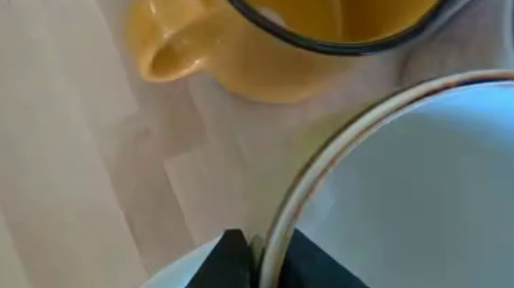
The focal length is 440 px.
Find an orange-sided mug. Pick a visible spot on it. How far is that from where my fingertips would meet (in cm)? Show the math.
Where the fingertips would meet: at (250, 258), depth ≈ 10.9 cm
Orange-sided mug: at (283, 6), depth ≈ 26.0 cm
Forward = object depth - fingertip depth = 26.0 - 10.9 = 15.1 cm
Right of the fingertips ≈ 3.4 cm
Down from the fingertips ≈ -12.3 cm
Total distance = sqrt(forward^2 + right^2 + down^2) = sqrt(15.1^2 + 3.4^2 + (-12.3)^2) = 19.8 cm
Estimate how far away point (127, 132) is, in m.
0.389
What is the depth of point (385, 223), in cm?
12.5
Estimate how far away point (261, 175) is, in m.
0.402
